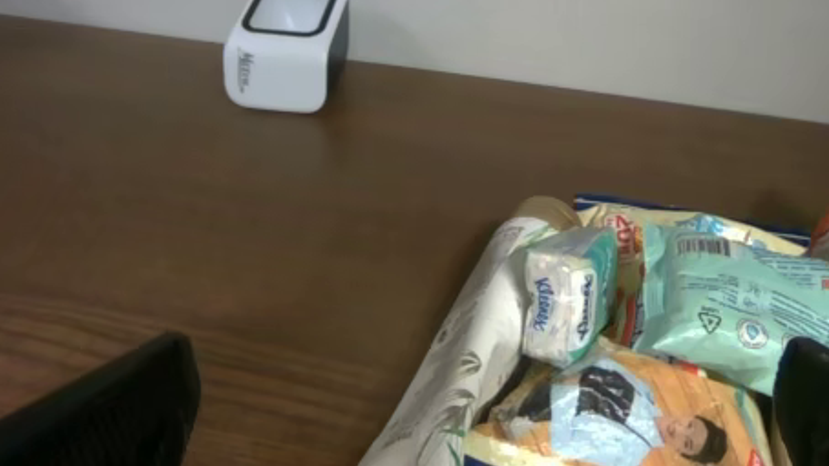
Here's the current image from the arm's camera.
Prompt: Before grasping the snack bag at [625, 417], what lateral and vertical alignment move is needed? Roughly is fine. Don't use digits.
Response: Fifty-six millimetres to the right, one hundred twenty-five millimetres down.

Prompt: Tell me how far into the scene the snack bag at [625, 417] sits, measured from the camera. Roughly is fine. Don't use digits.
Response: Two hundred thirty-seven millimetres.

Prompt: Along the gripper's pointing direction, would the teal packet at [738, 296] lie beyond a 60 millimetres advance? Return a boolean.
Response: True

